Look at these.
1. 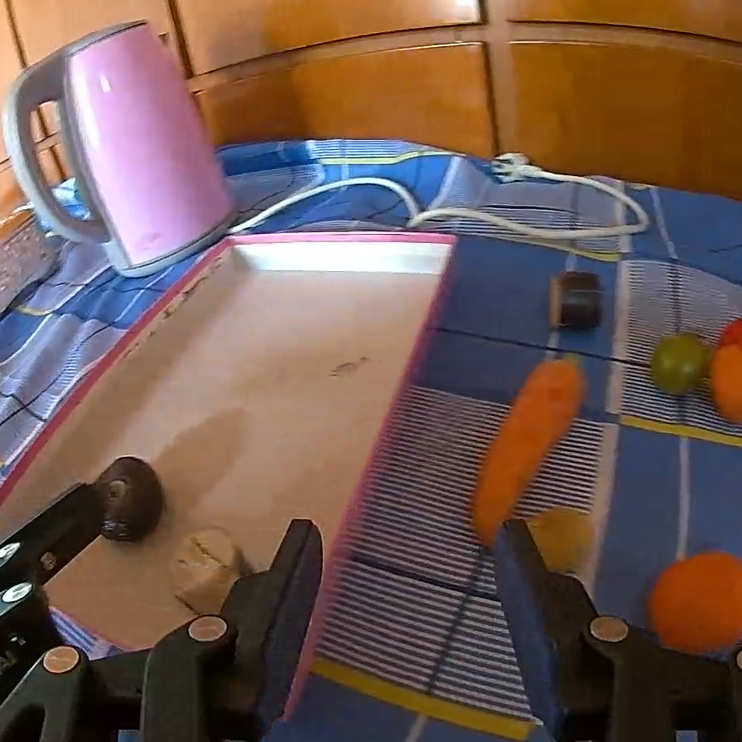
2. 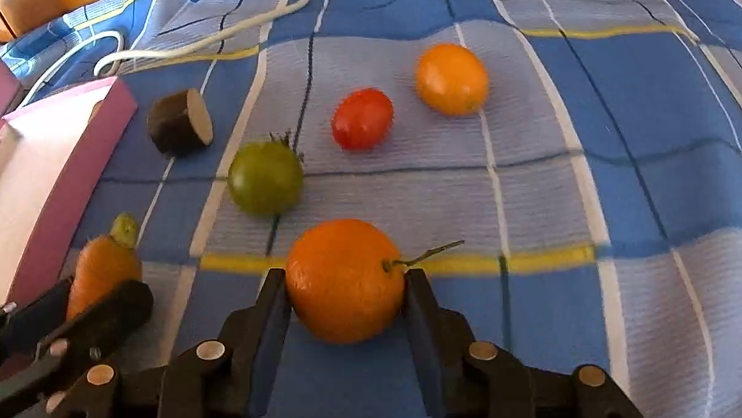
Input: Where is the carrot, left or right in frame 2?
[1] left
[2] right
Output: [1]
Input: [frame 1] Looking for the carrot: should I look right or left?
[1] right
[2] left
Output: [1]
